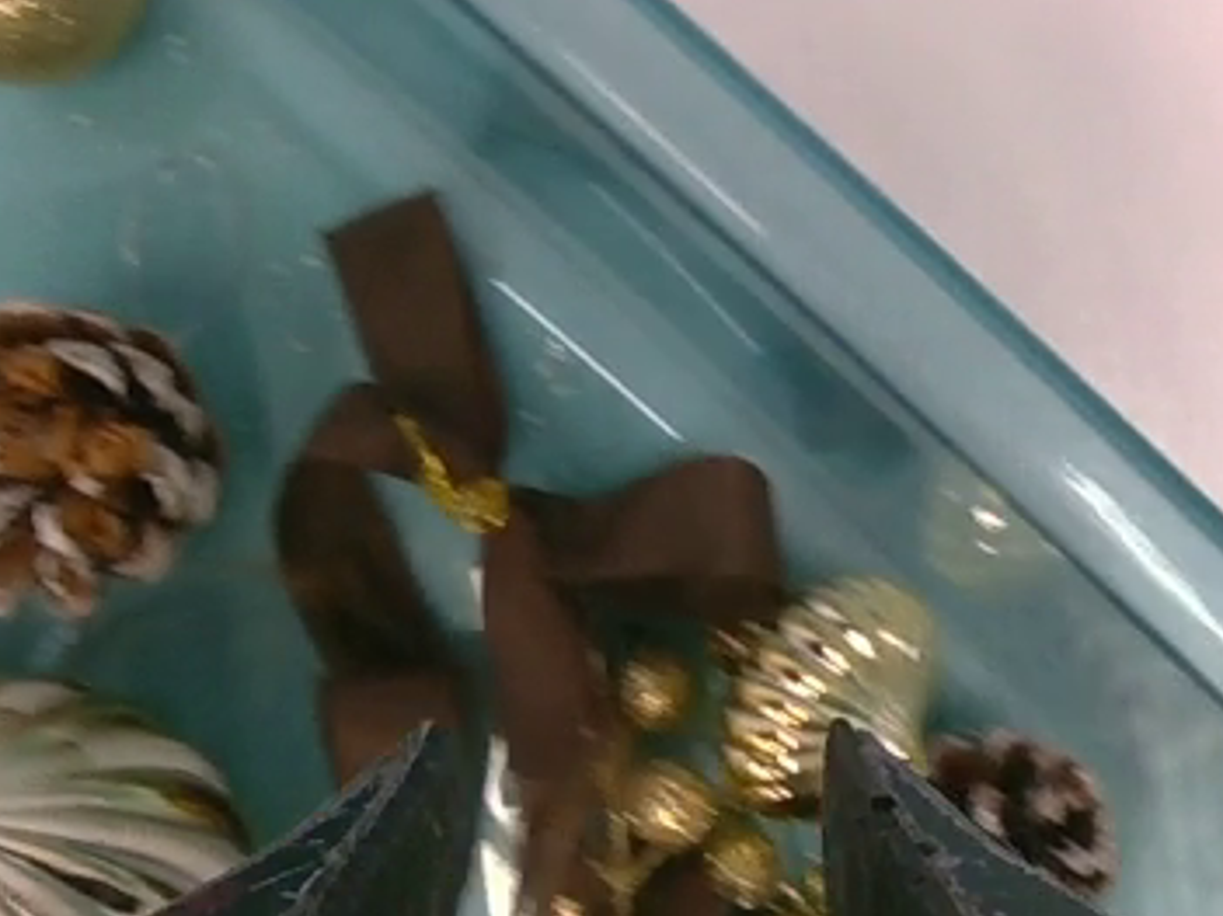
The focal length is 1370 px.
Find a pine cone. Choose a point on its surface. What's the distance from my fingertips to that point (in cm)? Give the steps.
Where the fingertips would meet: pixel (641, 758), depth ≈ 14.9 cm
Pine cone: pixel (60, 454), depth ≈ 18.4 cm
Ahead = object depth − fingertip depth = 18.4 − 14.9 = 3.5 cm
Right of the fingertips ≈ -7.9 cm
Down from the fingertips ≈ -3.6 cm
Straight-line distance = √(ahead² + right² + down²) = √(3.5² + (-7.9)² + (-3.6)²) = 9.4 cm
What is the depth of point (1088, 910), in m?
0.096
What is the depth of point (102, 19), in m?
0.196
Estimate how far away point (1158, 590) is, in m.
0.137
